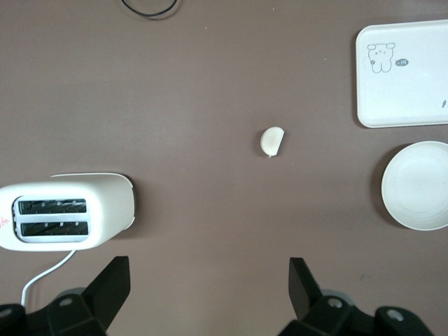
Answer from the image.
The remaining forward travel before the fingers are even with the toaster located at (67, 213) is 33.5 centimetres.
The lateral correction needed for the toaster located at (67, 213) is to the left.
